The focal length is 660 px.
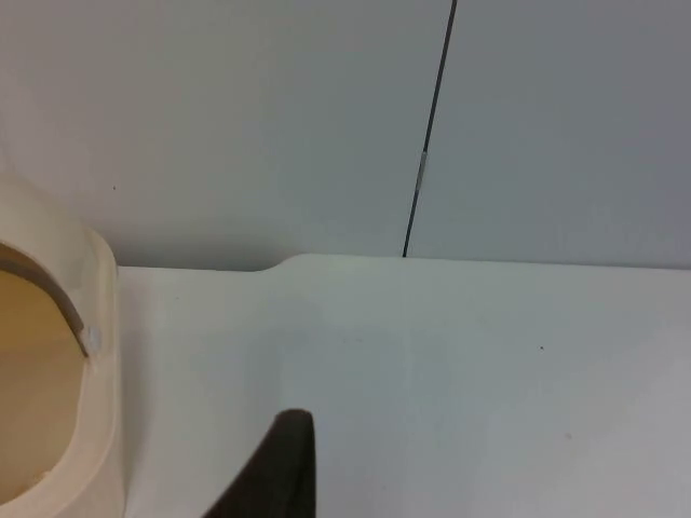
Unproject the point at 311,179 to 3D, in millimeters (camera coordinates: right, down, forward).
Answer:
(-32, -94, 630)

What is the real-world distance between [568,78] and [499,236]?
7.67 inches

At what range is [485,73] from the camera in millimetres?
542

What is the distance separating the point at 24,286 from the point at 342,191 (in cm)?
32.6

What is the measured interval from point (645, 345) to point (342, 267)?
0.314 m

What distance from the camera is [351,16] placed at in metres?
0.499

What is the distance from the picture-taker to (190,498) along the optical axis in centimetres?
52.0

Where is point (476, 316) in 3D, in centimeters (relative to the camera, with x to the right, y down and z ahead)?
(13.5, 4.0, 67.2)

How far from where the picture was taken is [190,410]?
22.61 inches

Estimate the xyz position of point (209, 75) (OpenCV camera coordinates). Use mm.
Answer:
(-109, -165, 539)

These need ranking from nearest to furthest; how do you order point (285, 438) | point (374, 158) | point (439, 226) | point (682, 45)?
point (285, 438)
point (682, 45)
point (374, 158)
point (439, 226)

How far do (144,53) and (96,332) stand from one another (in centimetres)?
22.9

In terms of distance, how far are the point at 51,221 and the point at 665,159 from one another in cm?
52.7

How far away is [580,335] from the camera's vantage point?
2.180 ft

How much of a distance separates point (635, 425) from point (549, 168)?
247 mm

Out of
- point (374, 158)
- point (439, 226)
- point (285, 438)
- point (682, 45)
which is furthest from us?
point (439, 226)

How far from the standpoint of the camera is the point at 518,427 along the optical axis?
0.586 meters

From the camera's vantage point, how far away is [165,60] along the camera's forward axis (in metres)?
0.529

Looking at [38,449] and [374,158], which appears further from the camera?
[374,158]

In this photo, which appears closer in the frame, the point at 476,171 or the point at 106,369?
the point at 106,369

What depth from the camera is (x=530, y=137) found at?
0.594 m

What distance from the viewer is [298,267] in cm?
70.0
